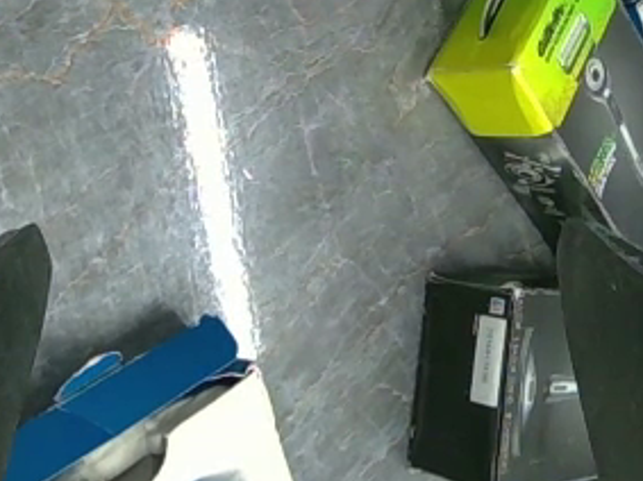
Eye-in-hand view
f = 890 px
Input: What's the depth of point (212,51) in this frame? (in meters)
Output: 0.351
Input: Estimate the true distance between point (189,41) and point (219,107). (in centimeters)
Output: 2.9
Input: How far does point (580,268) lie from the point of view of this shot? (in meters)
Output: 0.137
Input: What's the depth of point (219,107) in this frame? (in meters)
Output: 0.356
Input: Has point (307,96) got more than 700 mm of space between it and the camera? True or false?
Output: False
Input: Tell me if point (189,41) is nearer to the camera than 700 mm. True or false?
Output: True
